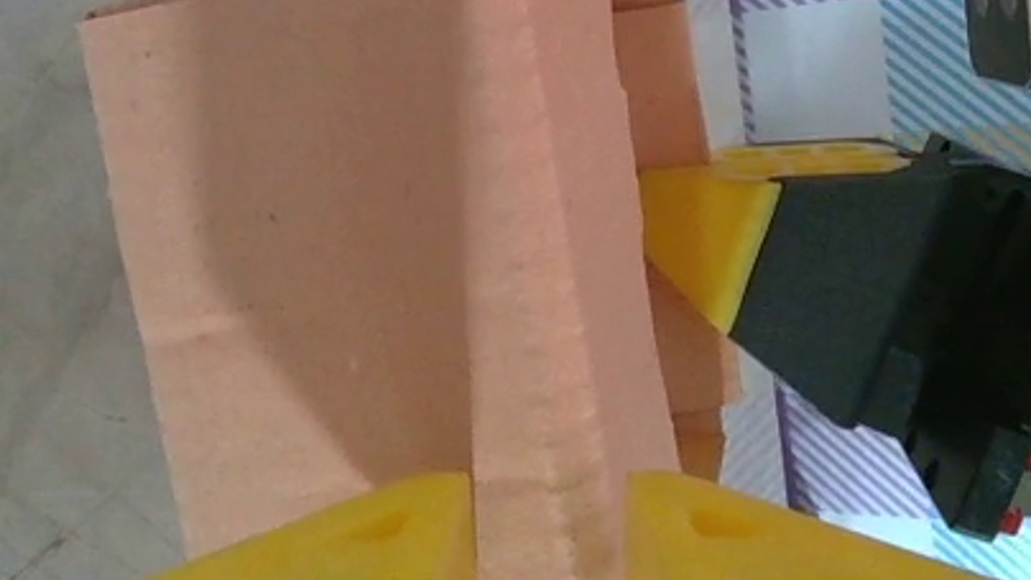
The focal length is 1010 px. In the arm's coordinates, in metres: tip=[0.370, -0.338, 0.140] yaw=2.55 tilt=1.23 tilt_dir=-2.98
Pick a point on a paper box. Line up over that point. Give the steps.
Paper box: pixel (381, 126)
Spot straight below the gripper: (496, 520)
Gap right in the image ~ -0.012 m
Gap up in the image ~ 0.037 m
Image right, in the arm's axes = (cos(yaw), sin(yaw)) = (cos(2.55), sin(2.55)) = (-0.830, 0.558)
Image up, in the arm's axes = (-sin(yaw), cos(yaw)) = (-0.558, -0.830)
Move = gap right * image right + gap up * image up = -0.012 * (-0.830, 0.558) + 0.037 * (-0.558, -0.830) = (-0.011, -0.037) m
Goal = tip + move = (0.370, -0.338) + (-0.011, -0.037) = (0.359, -0.375) m
Distance to move = sqrt((-0.011)**2 + (-0.037)**2) = 0.039 m
Lined up already (within 0.02 m)? 0.039 >= 0.02, so no
